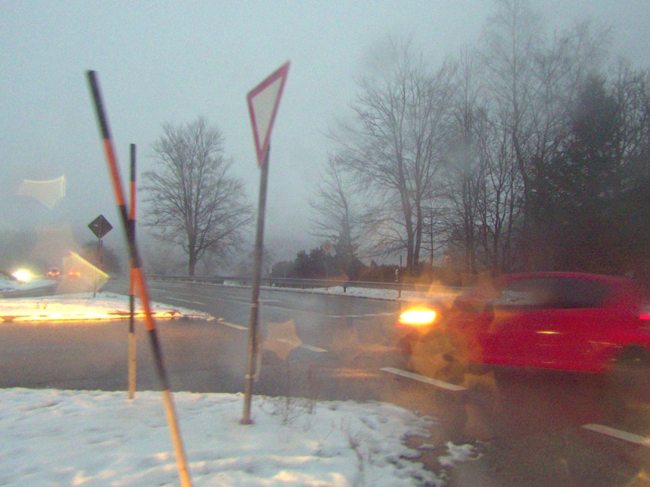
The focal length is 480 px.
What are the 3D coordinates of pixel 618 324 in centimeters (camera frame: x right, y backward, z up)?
(372, -636, -100)

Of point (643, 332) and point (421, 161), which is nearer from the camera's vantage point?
point (643, 332)

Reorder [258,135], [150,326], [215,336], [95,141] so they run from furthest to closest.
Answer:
[150,326] → [215,336] → [258,135] → [95,141]

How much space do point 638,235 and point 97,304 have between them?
25096 millimetres

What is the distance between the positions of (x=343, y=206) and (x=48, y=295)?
72.0ft

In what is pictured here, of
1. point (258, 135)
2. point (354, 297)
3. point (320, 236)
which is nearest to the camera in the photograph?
point (258, 135)

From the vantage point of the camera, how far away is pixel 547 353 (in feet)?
21.5

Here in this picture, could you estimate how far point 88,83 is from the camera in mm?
2130

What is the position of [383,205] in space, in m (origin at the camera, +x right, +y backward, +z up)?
(3.82, -32.64, 2.46)

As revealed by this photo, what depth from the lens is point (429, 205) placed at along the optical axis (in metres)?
32.3

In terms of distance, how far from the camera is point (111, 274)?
60406mm

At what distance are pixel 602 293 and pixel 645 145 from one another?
2209 cm

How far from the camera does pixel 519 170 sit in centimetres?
2285

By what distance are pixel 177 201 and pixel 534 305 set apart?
4239 cm

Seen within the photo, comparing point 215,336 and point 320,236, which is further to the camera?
point 320,236

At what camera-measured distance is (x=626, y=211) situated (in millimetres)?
25494

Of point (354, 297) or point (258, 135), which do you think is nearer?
point (258, 135)

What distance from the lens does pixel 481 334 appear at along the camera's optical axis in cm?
685

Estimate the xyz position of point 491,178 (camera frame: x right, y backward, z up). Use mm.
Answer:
(8203, -24652, 3104)

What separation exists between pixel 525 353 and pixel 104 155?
5985mm

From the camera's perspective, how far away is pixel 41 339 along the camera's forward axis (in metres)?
7.82

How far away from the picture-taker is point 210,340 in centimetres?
860

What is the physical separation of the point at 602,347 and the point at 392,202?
27.1 metres
